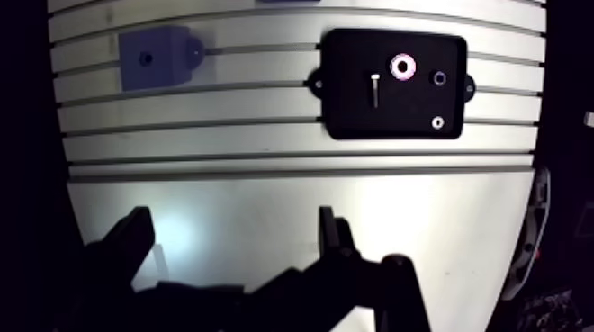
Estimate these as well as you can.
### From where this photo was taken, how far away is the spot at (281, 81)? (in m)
I'd say 0.459 m.

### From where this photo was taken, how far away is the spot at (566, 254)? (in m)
I'd say 1.698 m.

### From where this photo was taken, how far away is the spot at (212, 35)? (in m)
I'd say 0.433 m.

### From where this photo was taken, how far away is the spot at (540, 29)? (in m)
I'd say 0.419 m.

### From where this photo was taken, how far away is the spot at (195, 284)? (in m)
I'd say 0.554 m.

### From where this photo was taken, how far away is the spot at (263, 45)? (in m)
I'd say 0.443 m.

